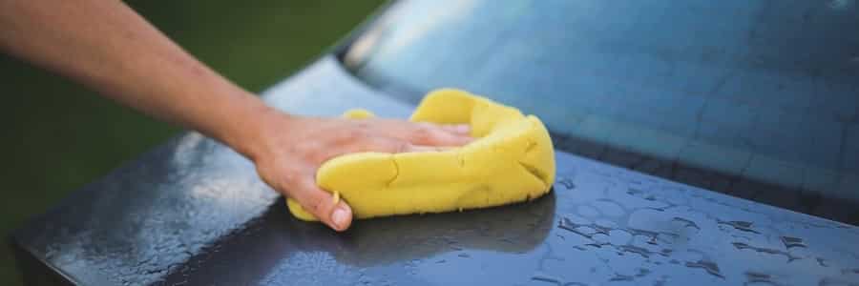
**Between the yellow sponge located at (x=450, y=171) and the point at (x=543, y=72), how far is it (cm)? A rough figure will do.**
17 centimetres

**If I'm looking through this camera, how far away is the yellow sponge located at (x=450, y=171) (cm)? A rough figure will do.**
About 90 centimetres from the camera.

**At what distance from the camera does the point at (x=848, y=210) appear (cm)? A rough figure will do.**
About 85 centimetres from the camera.

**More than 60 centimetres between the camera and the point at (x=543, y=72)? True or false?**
True

